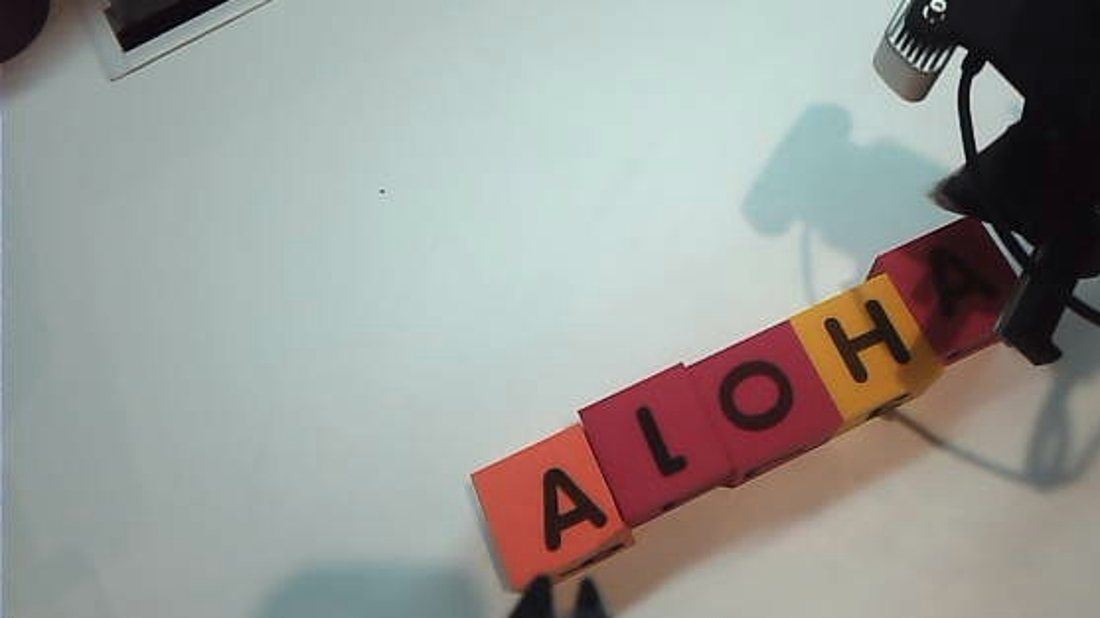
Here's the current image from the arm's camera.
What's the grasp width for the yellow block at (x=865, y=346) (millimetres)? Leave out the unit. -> 49
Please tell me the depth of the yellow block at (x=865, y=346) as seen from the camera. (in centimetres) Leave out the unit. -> 38.7
